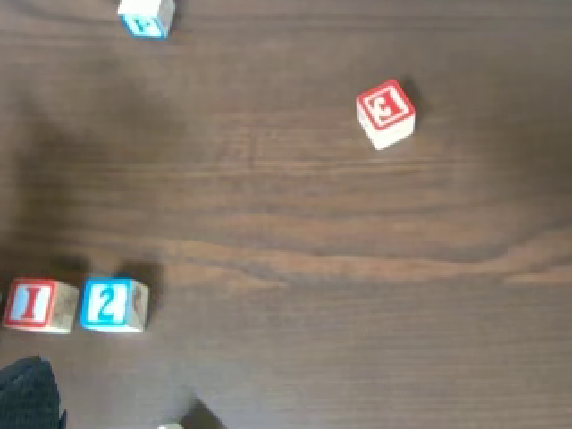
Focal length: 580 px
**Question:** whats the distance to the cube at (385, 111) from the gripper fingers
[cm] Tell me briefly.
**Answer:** Something like 30.3 centimeters.

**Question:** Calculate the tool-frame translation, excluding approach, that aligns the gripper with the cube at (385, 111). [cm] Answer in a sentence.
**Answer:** It's 3.4 centimeters to the right and 4.2 centimeters down.

